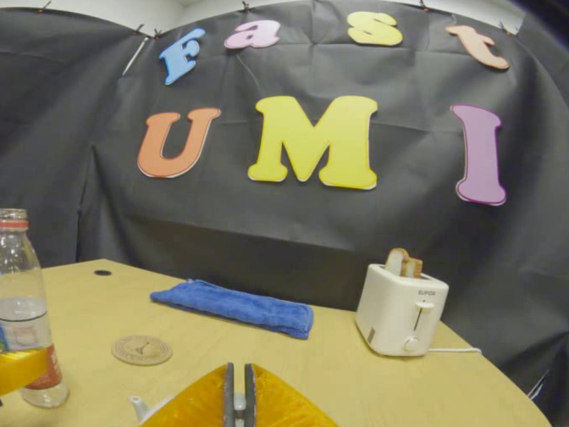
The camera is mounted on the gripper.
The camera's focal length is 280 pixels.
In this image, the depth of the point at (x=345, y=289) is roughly 663 millimeters.
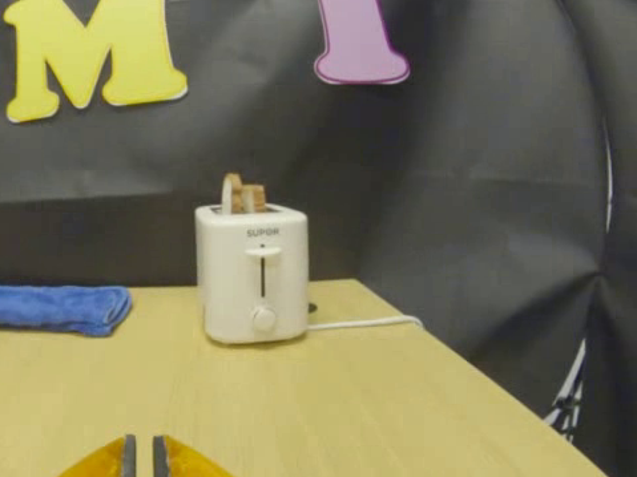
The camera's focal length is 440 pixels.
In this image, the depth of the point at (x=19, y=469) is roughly 195 millimeters.
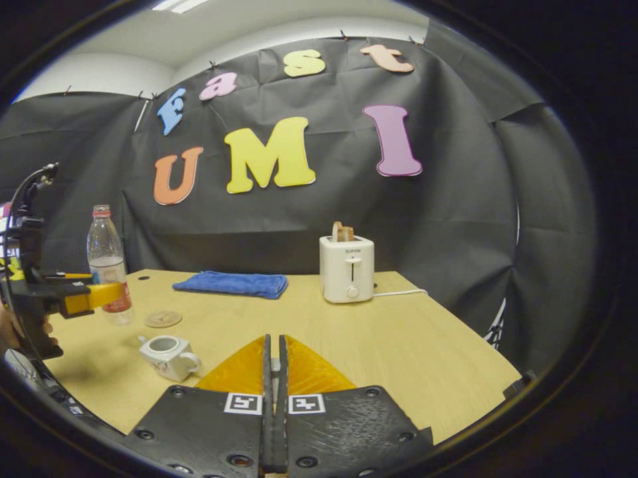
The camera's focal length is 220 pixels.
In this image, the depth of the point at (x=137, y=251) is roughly 852 millimeters.
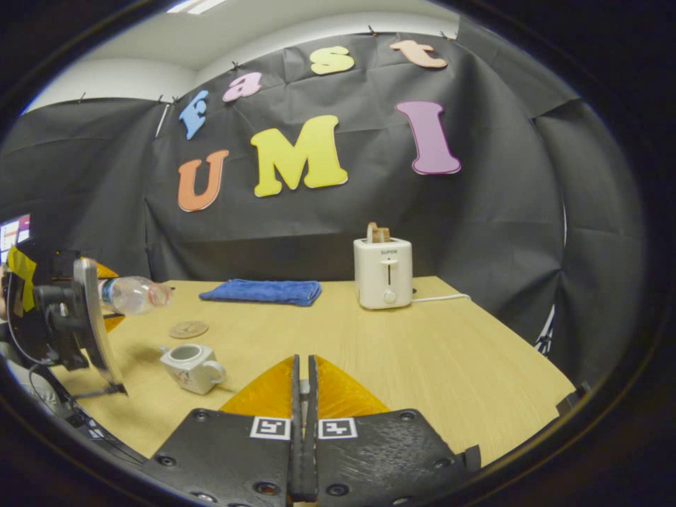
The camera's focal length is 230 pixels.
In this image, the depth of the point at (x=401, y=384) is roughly 228 millimeters.
